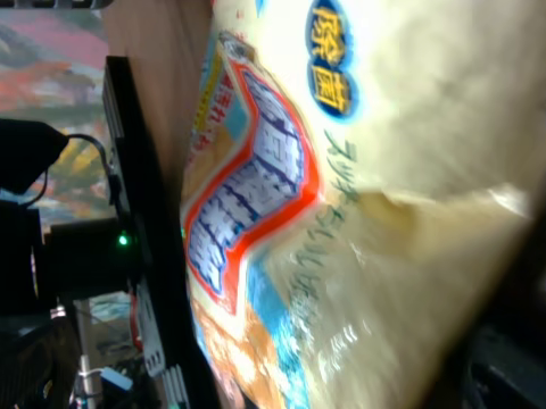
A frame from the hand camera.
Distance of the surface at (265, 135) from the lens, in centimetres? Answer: 11.9cm
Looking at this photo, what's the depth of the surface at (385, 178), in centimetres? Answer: 8.7cm
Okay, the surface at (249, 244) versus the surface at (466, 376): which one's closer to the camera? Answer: the surface at (466, 376)
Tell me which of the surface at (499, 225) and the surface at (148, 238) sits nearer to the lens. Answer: the surface at (499, 225)
